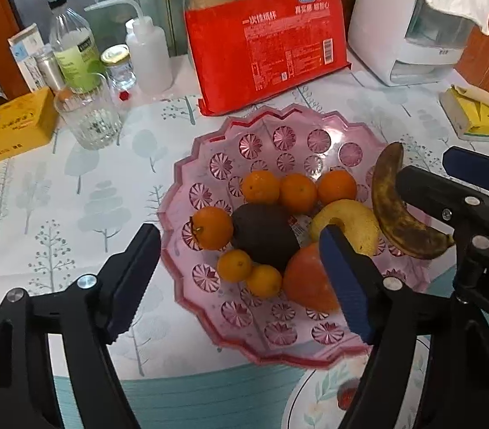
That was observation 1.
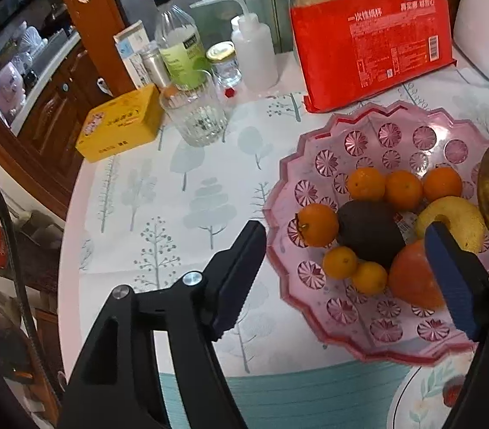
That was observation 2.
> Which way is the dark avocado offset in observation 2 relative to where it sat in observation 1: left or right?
right
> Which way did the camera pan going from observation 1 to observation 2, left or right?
left
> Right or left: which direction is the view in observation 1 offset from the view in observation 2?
right
